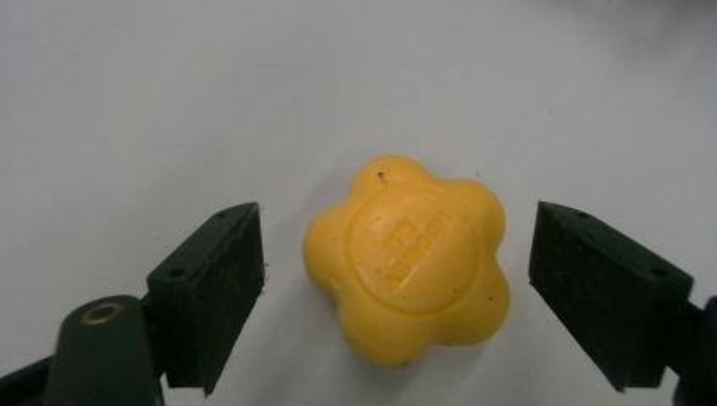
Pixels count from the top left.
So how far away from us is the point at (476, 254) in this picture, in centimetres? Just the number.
10.6
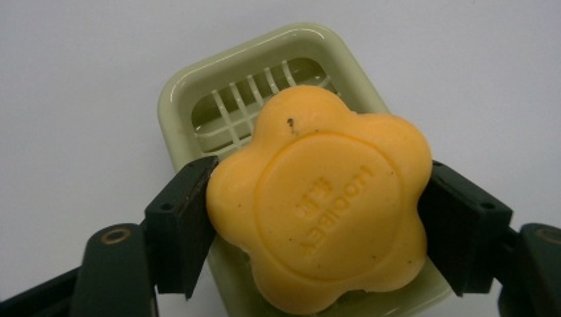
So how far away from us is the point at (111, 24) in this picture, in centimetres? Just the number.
16.9
